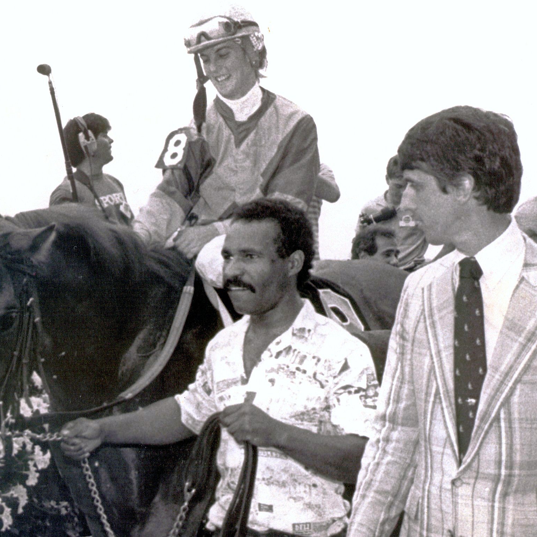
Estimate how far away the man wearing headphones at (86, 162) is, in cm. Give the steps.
Opposite edges: (105, 117), (105, 218)
True size ≈ 32.6 cm
Apparent size = 218 - 117 = 101 px
Focal length ≈ 1160 px
Distance from the camera = focal length × true size / apparent size = 1160 × 32.6 / 101 = 374.4 cm
